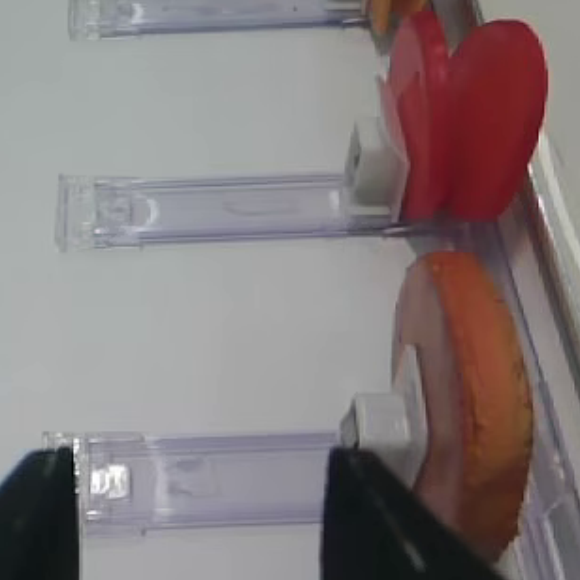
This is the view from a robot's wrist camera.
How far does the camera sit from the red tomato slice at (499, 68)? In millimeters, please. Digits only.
332
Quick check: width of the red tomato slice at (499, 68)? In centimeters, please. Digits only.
3.0
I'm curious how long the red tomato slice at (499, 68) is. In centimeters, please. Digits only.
7.2
